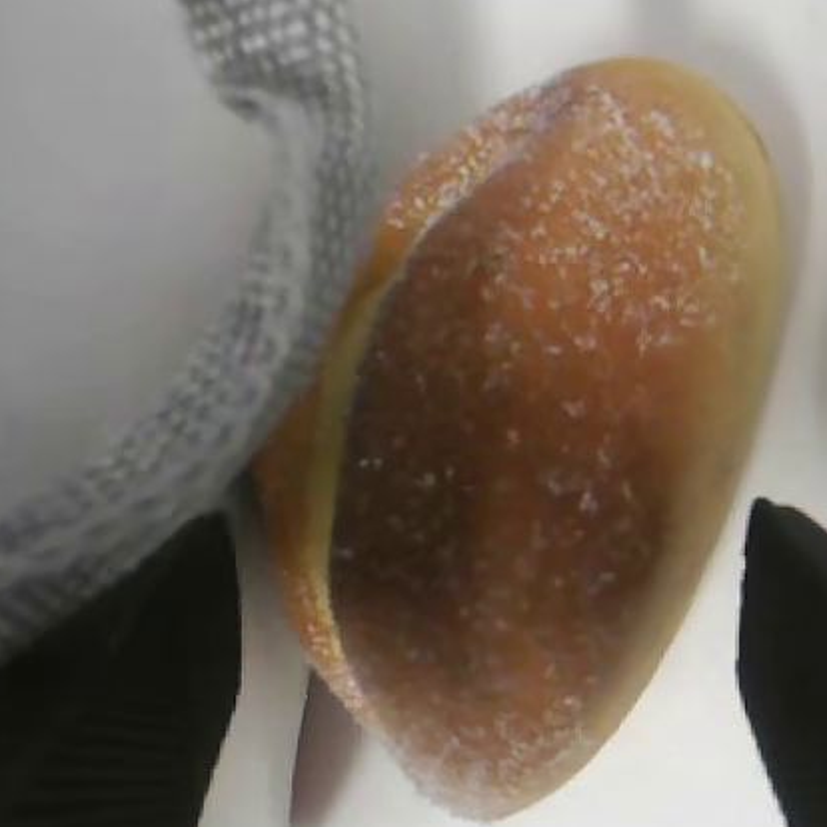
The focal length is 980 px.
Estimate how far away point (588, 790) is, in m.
0.18
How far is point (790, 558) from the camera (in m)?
0.10
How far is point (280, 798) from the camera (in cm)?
21.8
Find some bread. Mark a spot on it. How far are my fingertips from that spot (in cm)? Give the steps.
Where the fingertips would meet: pixel (486, 576), depth: about 12.1 cm
Bread: pixel (532, 428), depth: about 11.0 cm
Ahead = object depth - fingertip depth = 11.0 - 12.1 = -1.1 cm
Right of the fingertips: about 0.5 cm
Down from the fingertips: about -1.9 cm
Total distance = sqrt(ahead^2 + right^2 + down^2) = sqrt((-1.1)^2 + 0.5^2 + (-1.9)^2) = 2.3 cm
